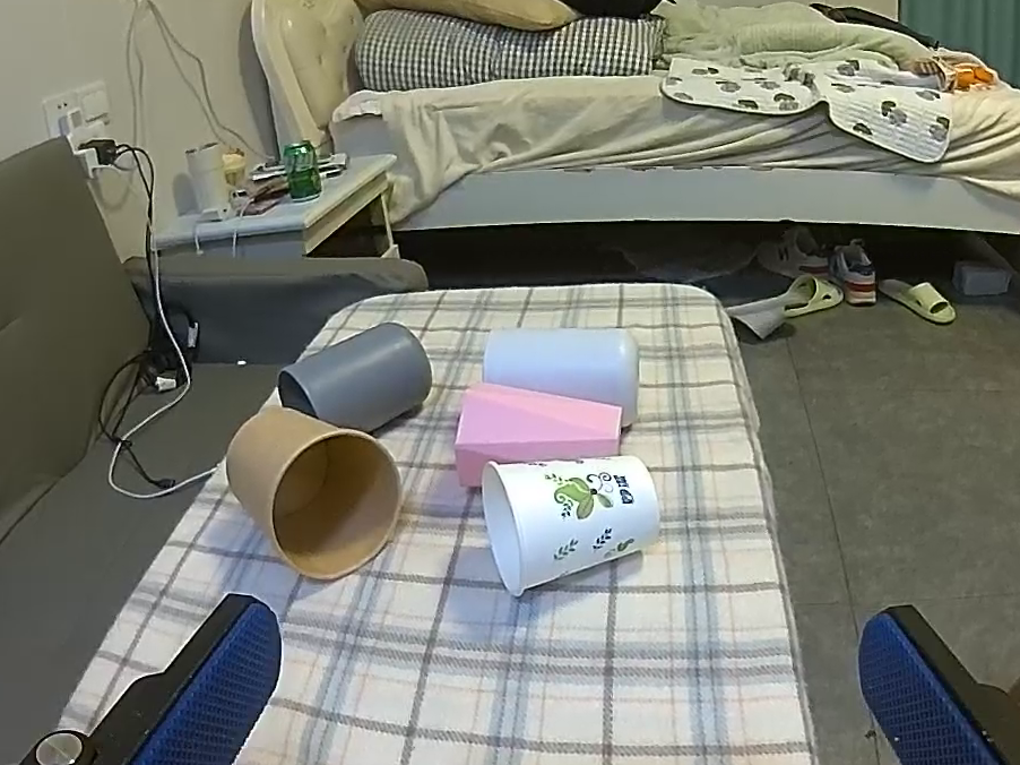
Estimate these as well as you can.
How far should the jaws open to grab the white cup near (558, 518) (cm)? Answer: 5.8
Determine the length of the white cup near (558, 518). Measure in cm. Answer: 9.8
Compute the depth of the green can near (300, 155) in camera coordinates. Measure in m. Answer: 1.225
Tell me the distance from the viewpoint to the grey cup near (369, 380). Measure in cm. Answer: 48.7
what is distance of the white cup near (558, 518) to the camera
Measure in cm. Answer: 34.3
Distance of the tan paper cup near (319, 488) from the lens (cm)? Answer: 44.7
